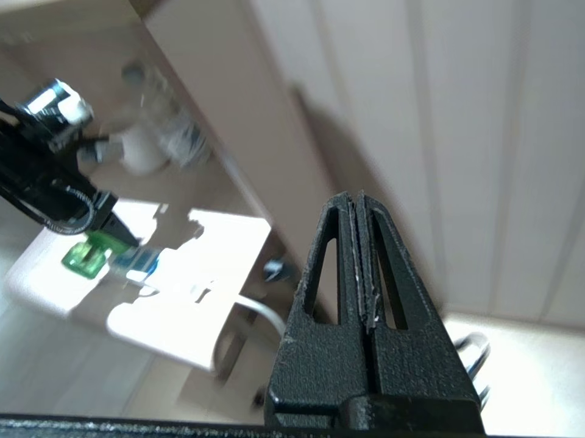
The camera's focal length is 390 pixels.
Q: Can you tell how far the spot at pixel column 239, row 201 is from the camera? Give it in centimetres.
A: It's 62.5 centimetres away.
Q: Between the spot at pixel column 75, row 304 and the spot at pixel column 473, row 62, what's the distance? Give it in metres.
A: Looks like 0.659 metres.
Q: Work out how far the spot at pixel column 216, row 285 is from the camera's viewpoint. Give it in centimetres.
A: Approximately 53.3 centimetres.
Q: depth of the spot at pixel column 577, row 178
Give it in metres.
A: It's 0.553 metres away.
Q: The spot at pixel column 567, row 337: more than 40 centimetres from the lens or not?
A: Yep
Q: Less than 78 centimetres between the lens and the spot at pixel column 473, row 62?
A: Yep
